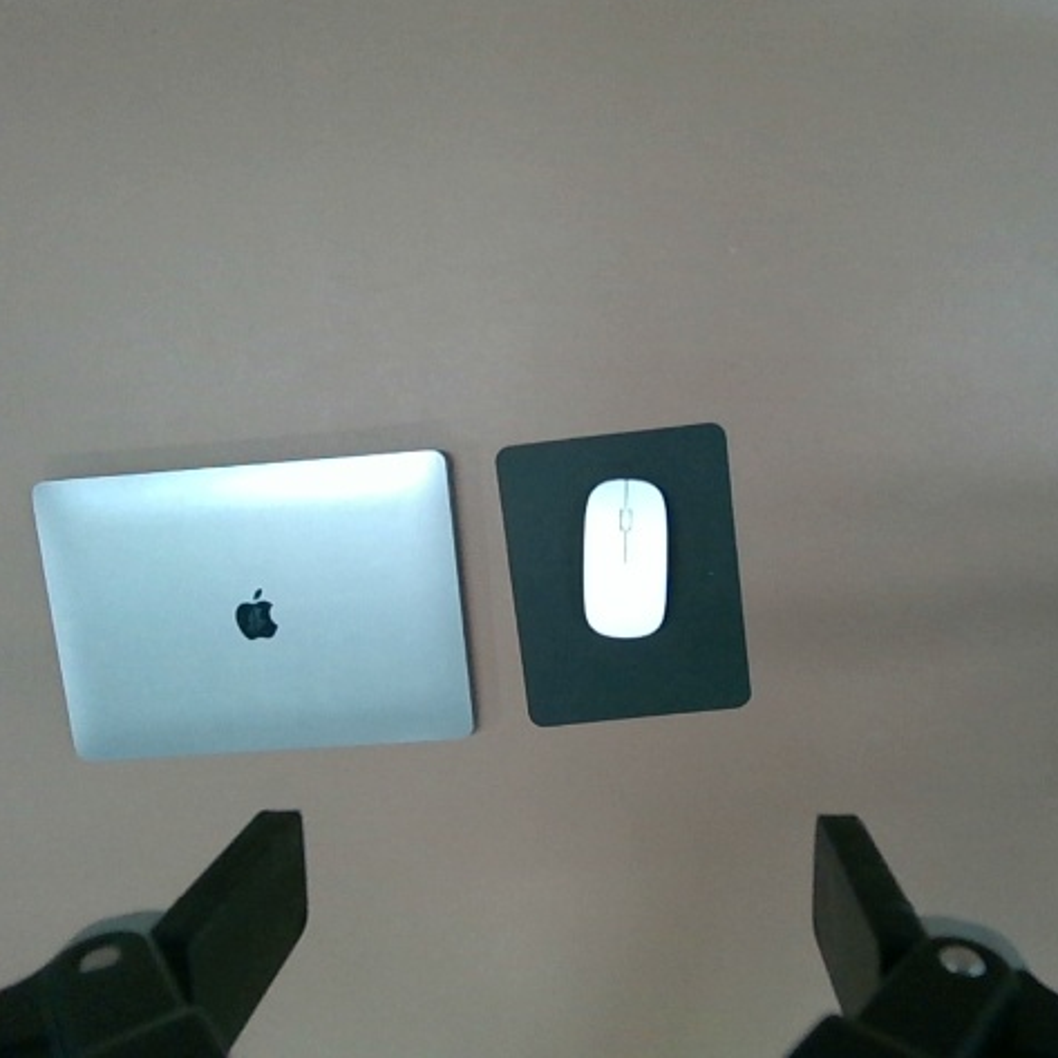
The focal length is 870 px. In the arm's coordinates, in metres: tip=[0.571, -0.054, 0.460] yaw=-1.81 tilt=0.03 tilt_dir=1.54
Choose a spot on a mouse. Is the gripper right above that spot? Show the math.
Mouse: at (627, 558)
Going straight down, the gripper lands at: (615, 559)
Offset right in the picture ≈ 0.008 m
Offset up in the picture ≈ 0.001 m
Picture right, in the arm's axes = (cos(yaw), sin(yaw)) = (cos(-1.81), sin(-1.81)) = (-0.237, -0.972)
Picture up, in the arm's axes = (-sin(yaw), cos(yaw)) = (0.972, -0.237)
Move = offset right * picture right + offset up * picture up = 0.008 * (-0.237, -0.972) + 0.001 * (0.972, -0.237) = (-0.001, -0.008) m
New position = tip + move = (0.571, -0.054) + (-0.001, -0.008) = (0.570, -0.062) m
Distance to move = sqrt((-0.001)^2 + (-0.008)^2) = 0.008 m
Lined up (within 0.02 m)? 0.008 < 0.02, so yes
